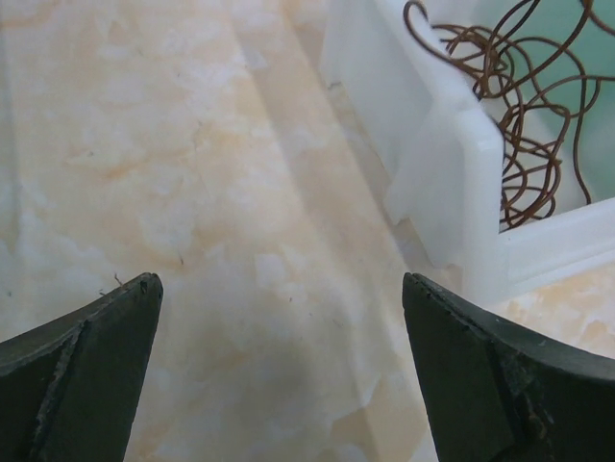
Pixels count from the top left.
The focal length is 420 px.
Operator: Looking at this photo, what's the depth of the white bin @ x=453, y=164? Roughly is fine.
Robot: 14 centimetres
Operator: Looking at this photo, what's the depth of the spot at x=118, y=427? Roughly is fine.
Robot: 11 centimetres
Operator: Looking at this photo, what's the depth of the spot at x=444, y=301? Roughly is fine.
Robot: 12 centimetres
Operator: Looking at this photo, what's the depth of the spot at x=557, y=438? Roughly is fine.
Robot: 7 centimetres
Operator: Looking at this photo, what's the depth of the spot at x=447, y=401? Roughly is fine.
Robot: 11 centimetres
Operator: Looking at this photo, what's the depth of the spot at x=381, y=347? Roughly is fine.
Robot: 18 centimetres
